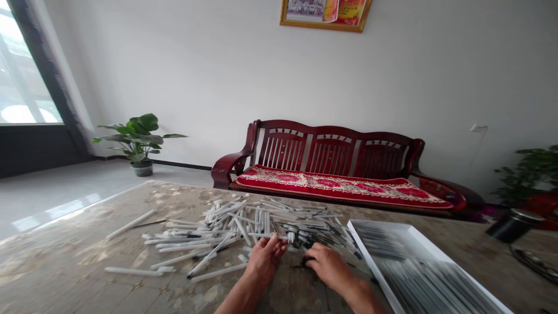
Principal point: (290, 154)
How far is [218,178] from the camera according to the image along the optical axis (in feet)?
3.026

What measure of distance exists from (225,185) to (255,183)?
0.204 meters

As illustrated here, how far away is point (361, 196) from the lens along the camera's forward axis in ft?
3.227

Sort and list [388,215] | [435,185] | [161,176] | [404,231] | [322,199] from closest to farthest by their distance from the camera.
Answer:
[404,231], [388,215], [322,199], [435,185], [161,176]

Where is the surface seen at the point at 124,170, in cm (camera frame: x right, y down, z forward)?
(-174.7, 22.0, 144.9)

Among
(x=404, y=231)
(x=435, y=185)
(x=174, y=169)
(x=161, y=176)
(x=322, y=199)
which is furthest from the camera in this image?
(x=174, y=169)

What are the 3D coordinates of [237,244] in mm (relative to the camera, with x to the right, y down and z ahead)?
(-154, 345, 400)

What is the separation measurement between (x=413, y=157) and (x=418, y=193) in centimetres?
47.8

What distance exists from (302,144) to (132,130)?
62.93 inches

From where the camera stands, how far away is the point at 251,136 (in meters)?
1.346

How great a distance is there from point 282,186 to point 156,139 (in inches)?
49.16

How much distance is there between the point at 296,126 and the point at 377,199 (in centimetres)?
106.2

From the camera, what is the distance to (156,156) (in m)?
1.531

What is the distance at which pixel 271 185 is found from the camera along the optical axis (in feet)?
3.185

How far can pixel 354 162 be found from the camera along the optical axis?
4.723ft

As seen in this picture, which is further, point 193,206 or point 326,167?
point 326,167

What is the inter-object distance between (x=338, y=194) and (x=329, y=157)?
1.867 feet

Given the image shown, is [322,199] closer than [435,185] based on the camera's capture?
Yes

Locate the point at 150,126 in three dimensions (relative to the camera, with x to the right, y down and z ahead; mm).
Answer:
(-1387, -385, 1370)

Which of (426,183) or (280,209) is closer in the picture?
(280,209)

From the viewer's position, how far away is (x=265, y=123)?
1392 mm

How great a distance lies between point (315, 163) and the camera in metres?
1.419

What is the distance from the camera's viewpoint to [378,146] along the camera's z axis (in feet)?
4.620
